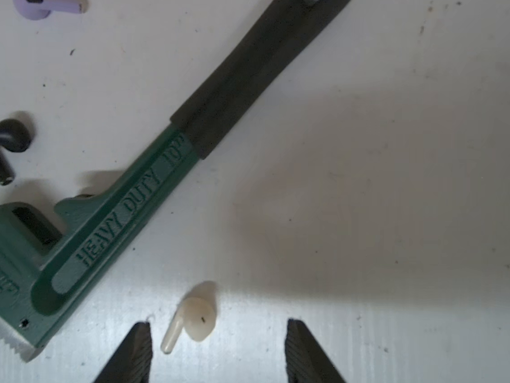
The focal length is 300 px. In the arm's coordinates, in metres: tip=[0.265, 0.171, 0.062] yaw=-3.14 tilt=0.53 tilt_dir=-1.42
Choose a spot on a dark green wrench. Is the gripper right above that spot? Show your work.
Dark green wrench: at (28, 268)
Spot straight below the gripper: (224, 284)
Gap right in the image ≈ -0.085 m
Gap up in the image ≈ 0.011 m
Image right, in the arm's axes = (cos(yaw), sin(yaw)) = (cos(-3.14), sin(-3.14)) = (-1.000, -0.002)
Image up, in the arm's axes = (-sin(yaw), cos(yaw)) = (0.002, -1.000)
Move = gap right × image right + gap up × image up = -0.085 × (-1.000, -0.002) + 0.011 × (0.002, -1.000) = (0.085, -0.011) m
Target = tip + move = (0.265, 0.171) + (0.085, -0.011) = (0.350, 0.160) m
Distance to move = √(0.085² + (-0.011)²) = 0.086 m
Lined up (within 0.02 m)? 0.086 ≥ 0.02, so no
